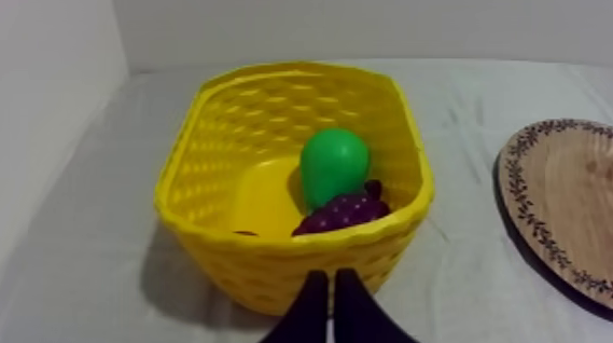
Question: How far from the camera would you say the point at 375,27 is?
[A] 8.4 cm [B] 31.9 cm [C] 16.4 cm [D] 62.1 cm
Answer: D

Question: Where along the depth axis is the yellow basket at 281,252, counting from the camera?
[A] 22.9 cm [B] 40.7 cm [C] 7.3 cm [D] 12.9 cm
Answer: A

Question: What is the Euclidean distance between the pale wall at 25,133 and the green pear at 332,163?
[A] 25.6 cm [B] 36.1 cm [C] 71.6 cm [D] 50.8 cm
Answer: B

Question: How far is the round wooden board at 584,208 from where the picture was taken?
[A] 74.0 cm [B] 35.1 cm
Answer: B

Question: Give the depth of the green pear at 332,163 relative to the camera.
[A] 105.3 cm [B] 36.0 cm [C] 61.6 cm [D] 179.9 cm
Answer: B

